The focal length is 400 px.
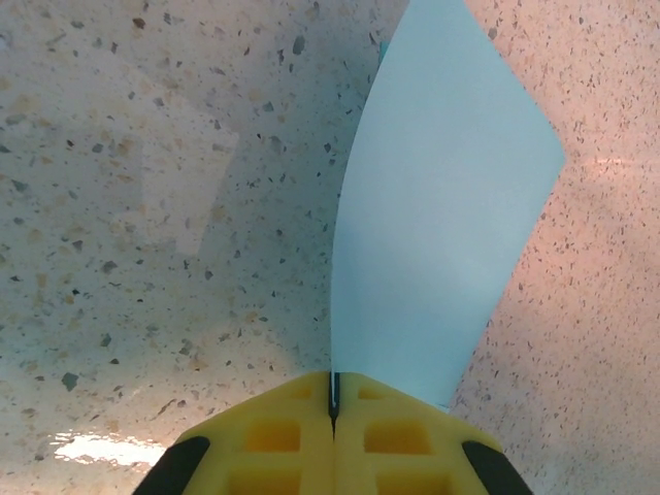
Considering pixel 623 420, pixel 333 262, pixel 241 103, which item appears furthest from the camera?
pixel 623 420

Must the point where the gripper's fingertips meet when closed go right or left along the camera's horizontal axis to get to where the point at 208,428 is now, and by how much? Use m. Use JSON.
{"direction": "left", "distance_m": 0.021}

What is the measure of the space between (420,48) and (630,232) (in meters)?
0.19

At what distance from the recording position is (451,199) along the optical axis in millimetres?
154

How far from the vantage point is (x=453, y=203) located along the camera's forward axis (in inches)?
6.11

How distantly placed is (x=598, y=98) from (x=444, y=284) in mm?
131

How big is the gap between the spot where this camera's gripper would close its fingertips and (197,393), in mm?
44

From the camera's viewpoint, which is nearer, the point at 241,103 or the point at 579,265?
the point at 241,103

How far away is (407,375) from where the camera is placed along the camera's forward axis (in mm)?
156

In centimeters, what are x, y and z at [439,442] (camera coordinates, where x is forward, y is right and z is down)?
(6.2, 1.7, 3.1)

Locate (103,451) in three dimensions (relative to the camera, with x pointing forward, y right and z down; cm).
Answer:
(10.2, -5.8, 5.2)

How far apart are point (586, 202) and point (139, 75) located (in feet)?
0.70

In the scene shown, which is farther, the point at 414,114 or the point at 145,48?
the point at 414,114

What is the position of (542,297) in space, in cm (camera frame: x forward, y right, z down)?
(19.9, 10.6, 2.5)

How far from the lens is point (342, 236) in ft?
0.43

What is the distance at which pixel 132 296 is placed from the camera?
0.328ft

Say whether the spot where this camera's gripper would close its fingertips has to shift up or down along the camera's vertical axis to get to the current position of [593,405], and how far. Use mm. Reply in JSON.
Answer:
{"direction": "down", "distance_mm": 65}

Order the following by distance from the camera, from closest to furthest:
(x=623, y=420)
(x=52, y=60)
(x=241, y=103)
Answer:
(x=52, y=60) < (x=241, y=103) < (x=623, y=420)

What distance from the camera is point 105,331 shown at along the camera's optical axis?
3.85 inches

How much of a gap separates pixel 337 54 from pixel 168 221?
6.9cm

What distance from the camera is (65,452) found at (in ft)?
0.32

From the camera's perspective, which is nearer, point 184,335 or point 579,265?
point 184,335

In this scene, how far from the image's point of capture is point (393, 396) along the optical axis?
7.7 centimetres

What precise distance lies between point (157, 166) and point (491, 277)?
140 mm

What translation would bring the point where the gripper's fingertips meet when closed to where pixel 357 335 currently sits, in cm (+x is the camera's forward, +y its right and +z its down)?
(4.7, 0.8, -0.3)

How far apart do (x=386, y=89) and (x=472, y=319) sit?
4.01 inches

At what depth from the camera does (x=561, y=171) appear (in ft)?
0.63
